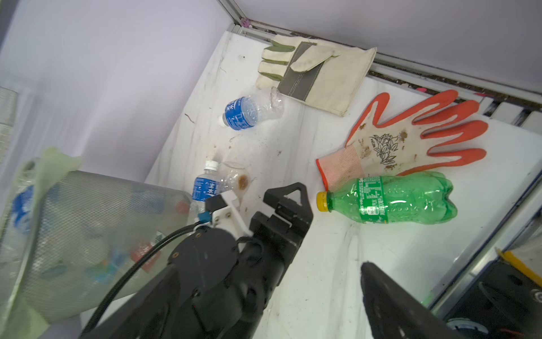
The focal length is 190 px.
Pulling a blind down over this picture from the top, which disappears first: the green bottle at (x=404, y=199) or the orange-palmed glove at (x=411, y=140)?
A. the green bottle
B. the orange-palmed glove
B. the orange-palmed glove
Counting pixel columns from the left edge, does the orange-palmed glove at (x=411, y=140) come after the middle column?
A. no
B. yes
B. yes
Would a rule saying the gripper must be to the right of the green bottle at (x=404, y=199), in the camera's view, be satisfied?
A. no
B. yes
A. no
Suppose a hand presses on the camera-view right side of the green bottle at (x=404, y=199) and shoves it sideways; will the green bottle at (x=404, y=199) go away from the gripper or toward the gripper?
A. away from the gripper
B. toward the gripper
B. toward the gripper
